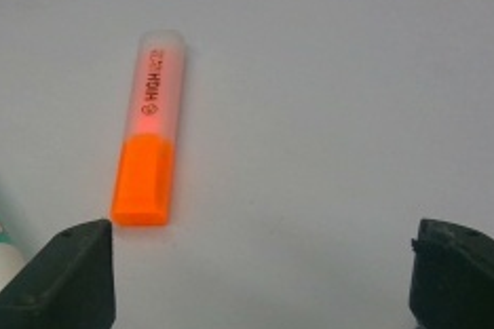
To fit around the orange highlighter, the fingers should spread 2 centimetres.
